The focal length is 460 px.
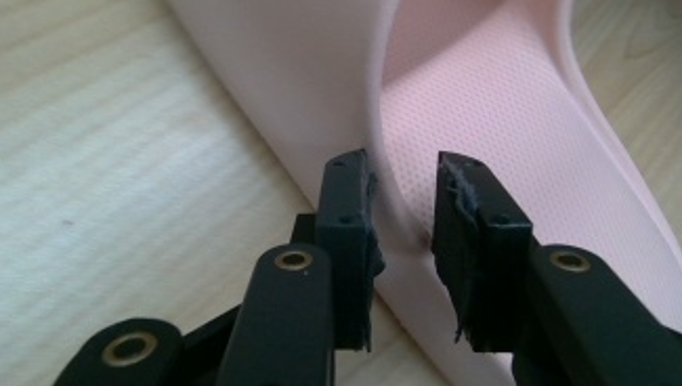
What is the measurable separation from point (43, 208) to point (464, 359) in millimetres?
107

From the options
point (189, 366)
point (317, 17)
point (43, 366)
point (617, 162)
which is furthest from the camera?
point (617, 162)

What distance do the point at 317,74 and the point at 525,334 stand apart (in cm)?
6.0

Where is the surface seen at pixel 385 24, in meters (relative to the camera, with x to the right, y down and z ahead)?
(0.008, -0.029, 0.078)

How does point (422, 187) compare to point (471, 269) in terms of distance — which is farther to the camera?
point (422, 187)

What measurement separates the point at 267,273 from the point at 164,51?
90mm

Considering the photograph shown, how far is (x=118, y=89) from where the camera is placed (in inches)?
4.87

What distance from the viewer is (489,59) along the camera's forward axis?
5.77 inches

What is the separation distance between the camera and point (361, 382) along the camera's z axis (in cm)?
12.4

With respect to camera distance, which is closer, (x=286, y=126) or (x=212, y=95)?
(x=286, y=126)

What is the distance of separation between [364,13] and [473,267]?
1.86 inches

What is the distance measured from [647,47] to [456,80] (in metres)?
0.125

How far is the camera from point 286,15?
0.285 feet

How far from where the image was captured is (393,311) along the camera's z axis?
0.125 m

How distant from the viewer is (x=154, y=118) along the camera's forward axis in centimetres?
12.5

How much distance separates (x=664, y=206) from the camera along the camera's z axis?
0.583ft

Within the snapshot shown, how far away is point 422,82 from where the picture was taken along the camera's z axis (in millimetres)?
135

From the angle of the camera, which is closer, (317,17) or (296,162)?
(317,17)

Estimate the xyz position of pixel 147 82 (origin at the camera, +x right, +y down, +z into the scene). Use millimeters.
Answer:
(-53, -30, 127)

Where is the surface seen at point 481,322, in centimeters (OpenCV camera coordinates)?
(2.4, 2.2, 7.6)

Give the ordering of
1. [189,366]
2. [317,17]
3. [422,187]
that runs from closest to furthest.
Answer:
1. [189,366]
2. [317,17]
3. [422,187]

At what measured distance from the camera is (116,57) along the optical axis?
0.126 meters

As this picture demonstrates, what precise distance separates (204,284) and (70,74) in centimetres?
6.5
